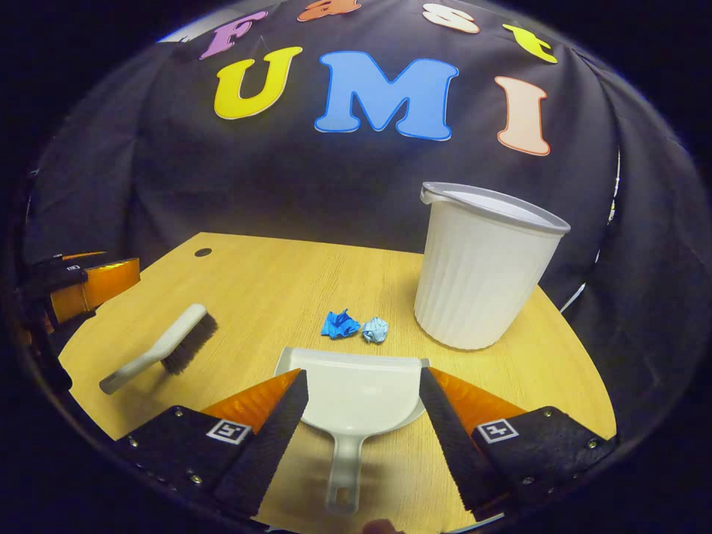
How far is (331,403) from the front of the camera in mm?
228

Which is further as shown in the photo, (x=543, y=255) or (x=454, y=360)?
(x=454, y=360)

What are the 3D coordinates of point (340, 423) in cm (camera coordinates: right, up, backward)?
(-1.6, -18.2, -20.4)

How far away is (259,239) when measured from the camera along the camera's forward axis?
681 mm

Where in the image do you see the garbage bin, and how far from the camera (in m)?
[483,267], 0.242 m

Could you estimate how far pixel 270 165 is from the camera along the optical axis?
545 millimetres

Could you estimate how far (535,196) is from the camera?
457 millimetres

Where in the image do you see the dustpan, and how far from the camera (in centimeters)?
(354, 389), 24.7 centimeters

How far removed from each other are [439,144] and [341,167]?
22.9 cm

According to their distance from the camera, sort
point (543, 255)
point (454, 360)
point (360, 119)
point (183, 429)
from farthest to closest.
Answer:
point (360, 119)
point (454, 360)
point (543, 255)
point (183, 429)

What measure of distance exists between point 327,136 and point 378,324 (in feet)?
1.523

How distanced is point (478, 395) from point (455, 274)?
0.641ft

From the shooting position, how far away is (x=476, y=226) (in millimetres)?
224

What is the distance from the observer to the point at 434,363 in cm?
30.1

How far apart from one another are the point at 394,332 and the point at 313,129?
0.513 m

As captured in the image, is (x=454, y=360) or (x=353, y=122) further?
(x=353, y=122)

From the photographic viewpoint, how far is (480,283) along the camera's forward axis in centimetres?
25.4

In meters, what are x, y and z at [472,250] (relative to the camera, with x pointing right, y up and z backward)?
(0.124, 0.023, -0.241)

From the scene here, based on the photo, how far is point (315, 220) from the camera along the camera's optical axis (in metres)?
0.624
